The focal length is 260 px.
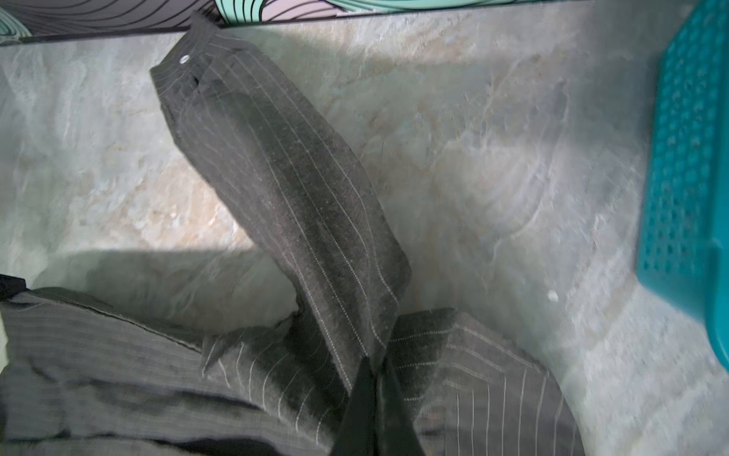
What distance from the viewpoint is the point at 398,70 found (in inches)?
10.36

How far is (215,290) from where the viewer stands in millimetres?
287

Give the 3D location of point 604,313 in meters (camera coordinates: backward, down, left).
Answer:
(-0.215, 0.070, -0.193)

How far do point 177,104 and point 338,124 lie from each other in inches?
7.96

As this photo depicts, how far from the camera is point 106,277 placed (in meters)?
0.32

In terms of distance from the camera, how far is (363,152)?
26.4 centimetres

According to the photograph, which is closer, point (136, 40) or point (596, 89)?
point (596, 89)

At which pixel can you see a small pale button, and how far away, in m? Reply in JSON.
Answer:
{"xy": [184, 59], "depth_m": 0.310}

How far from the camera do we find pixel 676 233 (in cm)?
17.0

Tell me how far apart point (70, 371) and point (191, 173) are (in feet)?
0.87

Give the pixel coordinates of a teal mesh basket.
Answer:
(686,158)

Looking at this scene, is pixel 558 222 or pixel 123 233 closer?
pixel 558 222

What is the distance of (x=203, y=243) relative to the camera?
0.964 ft

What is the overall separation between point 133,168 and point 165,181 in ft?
0.18

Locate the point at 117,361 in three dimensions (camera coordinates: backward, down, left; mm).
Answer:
(-294, 148, 295)

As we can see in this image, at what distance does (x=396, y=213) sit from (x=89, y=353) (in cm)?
39.1

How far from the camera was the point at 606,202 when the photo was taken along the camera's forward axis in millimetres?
219

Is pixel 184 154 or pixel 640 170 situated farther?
pixel 184 154

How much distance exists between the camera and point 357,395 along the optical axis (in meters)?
0.07
